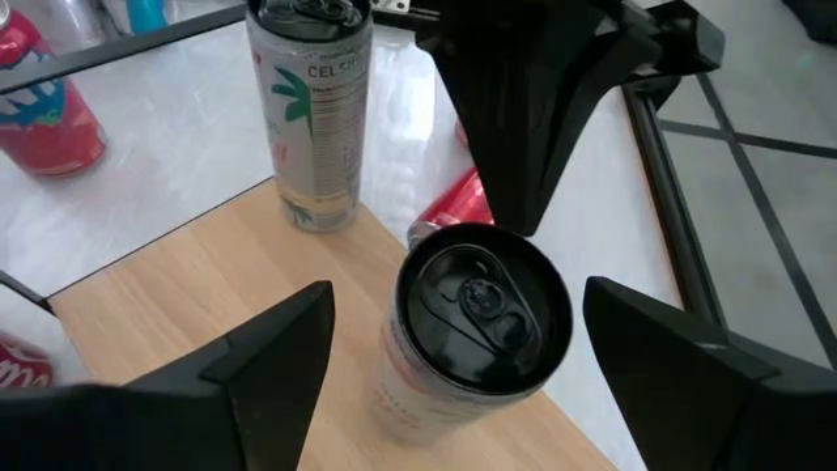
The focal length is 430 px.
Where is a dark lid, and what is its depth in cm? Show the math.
Pixel: (306, 20)
Endpoints: (258, 20), (365, 20)
Size in the image = 365 − 258 = 107 px
Physical size ≈ 4.6 cm
Depth = focal length × physical size ÷ size in the image = 430 × 4.6 ÷ 107 = 18.5 cm
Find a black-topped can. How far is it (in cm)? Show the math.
Pixel: (478, 326)
Endpoints: (389, 315), (557, 365)
Size in the image = √((557 − 389)² + (365 − 315)²) = 175 px
Physical size ≈ 5.1 cm
Depth = focal length × physical size ÷ size in the image = 430 × 5.1 ÷ 175 = 12.5 cm
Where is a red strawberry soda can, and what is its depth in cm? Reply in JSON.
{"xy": [28, 372], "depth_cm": 24.3}
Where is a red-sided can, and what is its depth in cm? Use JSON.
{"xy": [50, 130], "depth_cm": 30.3}
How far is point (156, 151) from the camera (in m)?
0.372
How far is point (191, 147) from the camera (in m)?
0.380
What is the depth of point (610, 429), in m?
0.310
